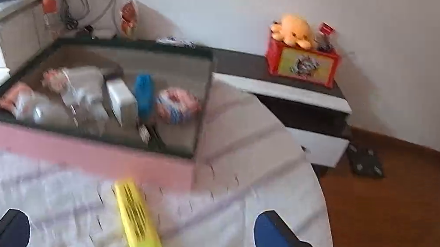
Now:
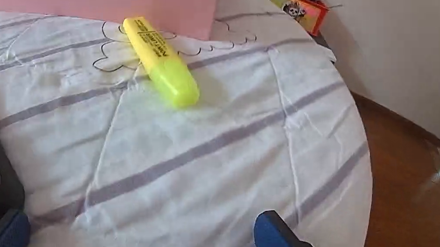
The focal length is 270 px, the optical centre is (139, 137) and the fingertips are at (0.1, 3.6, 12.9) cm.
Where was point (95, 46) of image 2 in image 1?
[92, 214]
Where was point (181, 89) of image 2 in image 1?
out of view
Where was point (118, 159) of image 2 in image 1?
out of view
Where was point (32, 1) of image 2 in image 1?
[40, 151]
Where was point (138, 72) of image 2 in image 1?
[124, 244]
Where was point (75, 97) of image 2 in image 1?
out of view
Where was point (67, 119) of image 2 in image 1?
out of view
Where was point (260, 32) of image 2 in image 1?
[242, 172]
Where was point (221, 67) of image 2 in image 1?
[194, 231]
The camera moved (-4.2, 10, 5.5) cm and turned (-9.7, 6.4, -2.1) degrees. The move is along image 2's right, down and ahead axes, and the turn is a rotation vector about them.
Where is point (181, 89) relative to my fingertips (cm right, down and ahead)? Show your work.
Match in image 1: out of view, so can't triangulate
Depth ~ 15.4 cm
Right of the camera = (x - centre x) * depth / focal length = (181 - 139) * 15.4 / 270 = 2.4 cm
Down from the camera = (y - centre y) * depth / focal length = (89 - 137) * 15.4 / 270 = -2.7 cm
From the fingertips = (right, down, depth) - fingertips = (2.4, -2.7, 15.4) - (0.1, 3.6, 12.9) = (2.3, -6.3, 2.5) cm
Between the fingers? no
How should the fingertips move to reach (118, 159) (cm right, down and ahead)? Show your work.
Match in image 1: out of view, so can't triangulate
Depth ~ 13.6 cm
Right of the camera = (x - centre x) * depth / focal length = (118 - 139) * 13.6 / 270 = -1.1 cm
Down from the camera = (y - centre y) * depth / focal length = (159 - 137) * 13.6 / 270 = 1.1 cm
From the fingertips = (right, down, depth) - fingertips = (-1.1, 1.1, 13.6) - (0.1, 3.6, 12.9) = (-1.2, -2.5, 0.7) cm
Between the fingers? no
